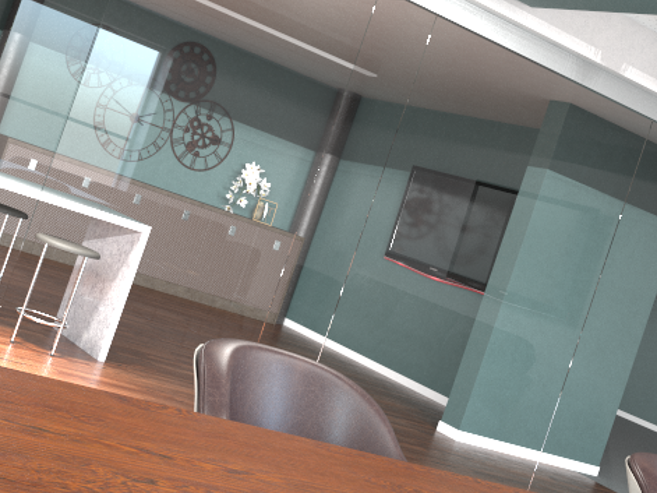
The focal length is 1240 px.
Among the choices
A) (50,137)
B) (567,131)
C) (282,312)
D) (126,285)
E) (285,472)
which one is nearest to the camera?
(285,472)

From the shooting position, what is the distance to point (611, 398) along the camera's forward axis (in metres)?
5.59

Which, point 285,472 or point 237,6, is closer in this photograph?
point 285,472

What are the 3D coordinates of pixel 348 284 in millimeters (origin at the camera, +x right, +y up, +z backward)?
(71, -138, -4673)

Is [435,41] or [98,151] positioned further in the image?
[435,41]

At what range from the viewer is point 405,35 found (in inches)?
180

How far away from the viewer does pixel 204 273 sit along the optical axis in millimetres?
4317

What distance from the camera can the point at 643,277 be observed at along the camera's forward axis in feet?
18.2

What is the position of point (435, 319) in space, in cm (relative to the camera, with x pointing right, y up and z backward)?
(42, -28, -494)

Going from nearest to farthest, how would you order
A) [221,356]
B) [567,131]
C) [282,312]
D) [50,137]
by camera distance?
[221,356], [50,137], [282,312], [567,131]

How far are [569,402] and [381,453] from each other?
345 cm

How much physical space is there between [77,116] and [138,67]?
265mm

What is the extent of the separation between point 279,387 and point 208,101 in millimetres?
2172

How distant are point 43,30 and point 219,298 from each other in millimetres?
1149

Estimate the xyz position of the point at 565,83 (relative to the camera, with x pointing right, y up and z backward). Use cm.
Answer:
(96, 66, -507)

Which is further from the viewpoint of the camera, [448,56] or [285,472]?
[448,56]

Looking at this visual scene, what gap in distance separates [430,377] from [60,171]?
1.81 metres

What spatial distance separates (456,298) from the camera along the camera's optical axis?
4.98 m

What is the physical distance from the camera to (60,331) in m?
4.06

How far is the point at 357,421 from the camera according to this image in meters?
2.18

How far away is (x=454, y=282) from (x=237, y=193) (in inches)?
42.4

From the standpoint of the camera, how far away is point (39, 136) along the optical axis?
3.88 m

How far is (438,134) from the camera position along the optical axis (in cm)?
477
